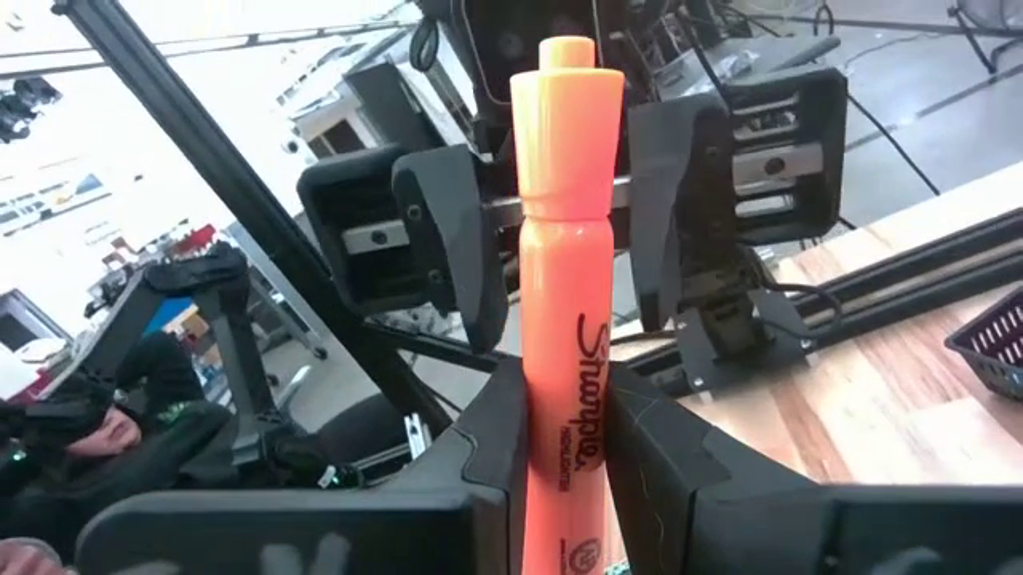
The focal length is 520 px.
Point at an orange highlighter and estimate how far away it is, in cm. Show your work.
Pixel: (563, 240)
Edge pixels: (520, 305), (611, 305)
Span in pixels = 611 - 520 = 91 px
Physical span ≈ 1.5 cm
Distance from the camera = focal length × physical span / span in pixels = 520 × 1.5 / 91 = 8.6 cm
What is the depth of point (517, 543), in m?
0.069
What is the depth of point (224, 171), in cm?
48.2
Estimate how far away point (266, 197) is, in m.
0.500
